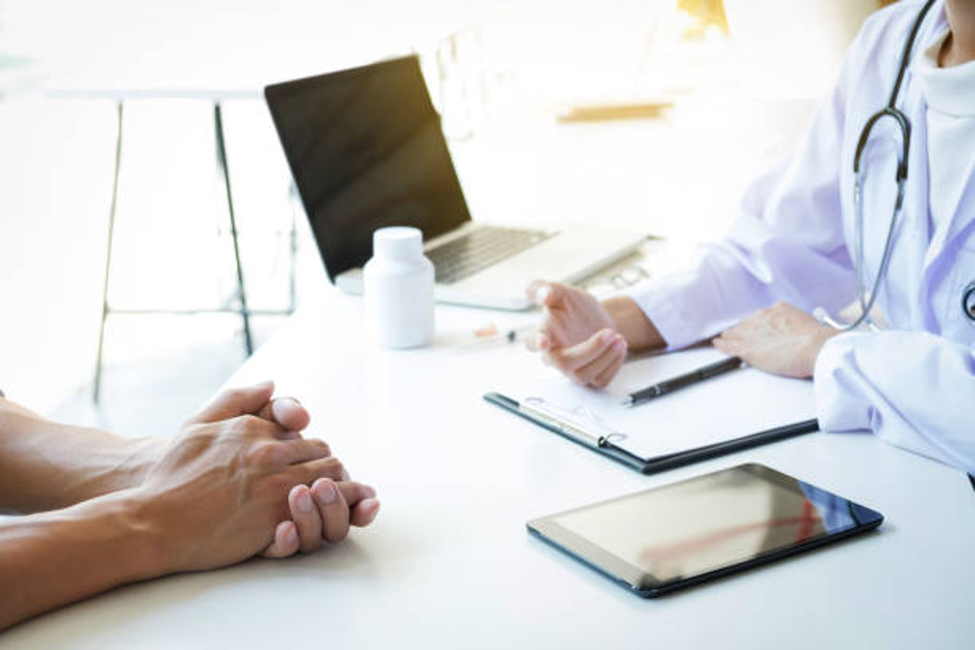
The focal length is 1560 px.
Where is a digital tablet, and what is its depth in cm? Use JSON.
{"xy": [703, 528], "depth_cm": 96.8}
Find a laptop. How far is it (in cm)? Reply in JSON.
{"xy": [411, 184], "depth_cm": 152.0}
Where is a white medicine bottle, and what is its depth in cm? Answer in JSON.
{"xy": [399, 289], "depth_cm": 123.8}
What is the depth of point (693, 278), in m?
1.316
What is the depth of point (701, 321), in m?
1.278
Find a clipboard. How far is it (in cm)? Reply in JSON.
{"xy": [682, 402], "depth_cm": 114.5}
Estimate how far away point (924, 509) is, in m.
0.998
